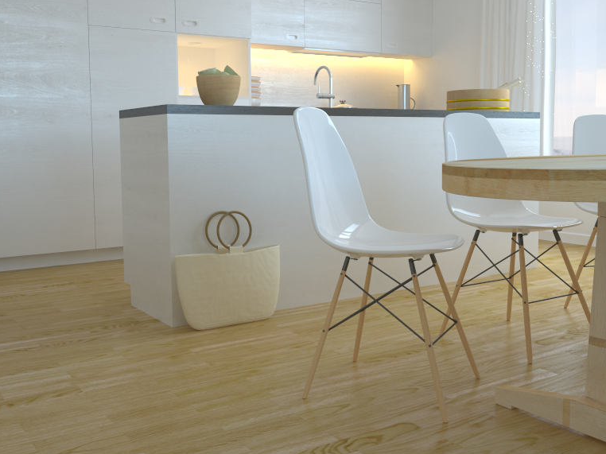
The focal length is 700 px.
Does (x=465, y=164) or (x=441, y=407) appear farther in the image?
(x=441, y=407)

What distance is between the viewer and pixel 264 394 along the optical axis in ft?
7.30

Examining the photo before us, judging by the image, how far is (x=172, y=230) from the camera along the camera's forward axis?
2.99 meters

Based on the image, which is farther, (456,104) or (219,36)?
(219,36)

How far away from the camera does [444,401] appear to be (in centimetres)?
200

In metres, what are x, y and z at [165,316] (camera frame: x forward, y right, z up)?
(3.10, -0.60, -0.39)

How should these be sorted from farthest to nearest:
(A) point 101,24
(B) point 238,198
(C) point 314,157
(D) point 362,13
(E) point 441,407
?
(D) point 362,13
(A) point 101,24
(B) point 238,198
(C) point 314,157
(E) point 441,407

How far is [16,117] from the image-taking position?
14.1 ft

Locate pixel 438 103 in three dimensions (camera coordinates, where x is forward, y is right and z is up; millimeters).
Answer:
(6359, 1233, 1122)

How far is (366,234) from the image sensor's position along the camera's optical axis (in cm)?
238

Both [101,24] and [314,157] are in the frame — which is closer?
[314,157]

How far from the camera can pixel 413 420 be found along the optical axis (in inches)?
79.3

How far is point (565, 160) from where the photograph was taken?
1.99 metres

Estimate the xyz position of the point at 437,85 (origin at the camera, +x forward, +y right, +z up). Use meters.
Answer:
(6.35, 1.23, 1.29)

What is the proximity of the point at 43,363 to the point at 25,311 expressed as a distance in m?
0.89

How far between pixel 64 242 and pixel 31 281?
50 centimetres

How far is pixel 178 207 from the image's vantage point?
3.00 metres

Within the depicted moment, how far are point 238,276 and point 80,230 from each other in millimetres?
1953

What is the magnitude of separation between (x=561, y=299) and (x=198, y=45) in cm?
334

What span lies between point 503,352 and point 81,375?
1513 mm

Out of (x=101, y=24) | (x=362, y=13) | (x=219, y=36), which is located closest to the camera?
(x=101, y=24)

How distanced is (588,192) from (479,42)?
472 cm

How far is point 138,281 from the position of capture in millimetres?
3346
